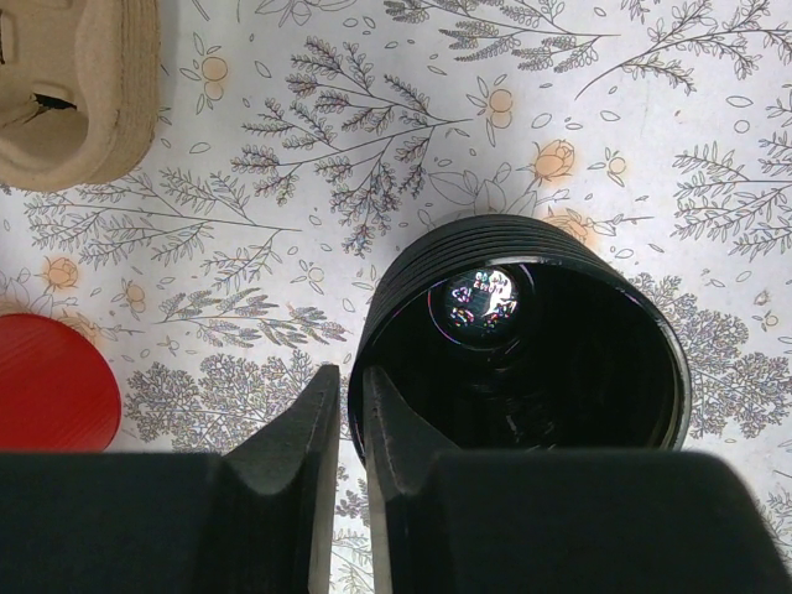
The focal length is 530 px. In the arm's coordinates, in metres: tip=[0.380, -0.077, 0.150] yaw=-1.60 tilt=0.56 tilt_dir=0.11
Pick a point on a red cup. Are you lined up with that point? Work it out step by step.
Red cup: pixel (14, 389)
Where the gripper would land: (380, 257)
Gap right in the picture ≈ -0.177 m
Gap up in the picture ≈ -0.057 m
Picture right, in the arm's axes = (cos(yaw), sin(yaw)) = (cos(-1.60), sin(-1.60)) = (-0.029, -1.000)
Picture up, in the arm's axes = (-sin(yaw), cos(yaw)) = (1.000, -0.029)
Move = gap right * picture right + gap up * picture up = -0.177 * (-0.029, -1.000) + (-0.057) * (1.000, -0.029) = (-0.052, 0.179) m
New position = tip + move = (0.380, -0.077) + (-0.052, 0.179) = (0.328, 0.102) m
Length of the move = sqrt((-0.052)^2 + 0.179^2) = 0.186 m
Lined up (within 0.02 m)? 0.186 >= 0.02, so no
